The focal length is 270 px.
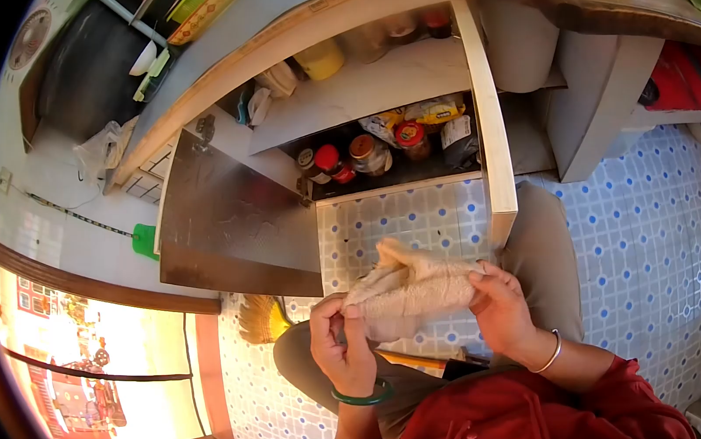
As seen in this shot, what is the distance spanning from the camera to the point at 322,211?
107.8cm

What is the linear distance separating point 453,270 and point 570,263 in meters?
0.188

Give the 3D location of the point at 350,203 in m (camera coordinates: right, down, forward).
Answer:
(0.001, -0.060, 1.016)

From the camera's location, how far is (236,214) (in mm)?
637

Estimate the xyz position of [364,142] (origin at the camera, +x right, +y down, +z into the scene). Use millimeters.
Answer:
(40, -230, 786)

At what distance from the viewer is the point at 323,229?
1.046 meters

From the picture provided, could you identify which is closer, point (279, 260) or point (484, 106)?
point (484, 106)

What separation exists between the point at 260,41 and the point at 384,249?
33.1 cm

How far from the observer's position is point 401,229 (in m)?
0.890

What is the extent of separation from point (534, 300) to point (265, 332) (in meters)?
1.034

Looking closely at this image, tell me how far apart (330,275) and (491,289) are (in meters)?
0.779

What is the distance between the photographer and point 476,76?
19.7 cm

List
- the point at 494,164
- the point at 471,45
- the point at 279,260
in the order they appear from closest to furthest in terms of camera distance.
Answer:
the point at 494,164 → the point at 471,45 → the point at 279,260

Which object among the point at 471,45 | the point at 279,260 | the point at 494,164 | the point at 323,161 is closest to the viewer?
the point at 494,164

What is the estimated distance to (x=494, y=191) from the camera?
0.557 ft

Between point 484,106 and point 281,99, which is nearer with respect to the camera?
point 484,106

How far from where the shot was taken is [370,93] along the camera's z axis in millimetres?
581

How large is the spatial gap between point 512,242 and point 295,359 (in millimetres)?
400

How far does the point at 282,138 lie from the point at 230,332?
3.277ft

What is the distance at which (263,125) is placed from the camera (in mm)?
748

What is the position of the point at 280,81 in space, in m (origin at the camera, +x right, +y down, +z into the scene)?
(-0.210, -0.383, 0.666)

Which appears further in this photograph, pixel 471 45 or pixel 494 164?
pixel 471 45

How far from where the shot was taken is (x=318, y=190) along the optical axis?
3.327 feet
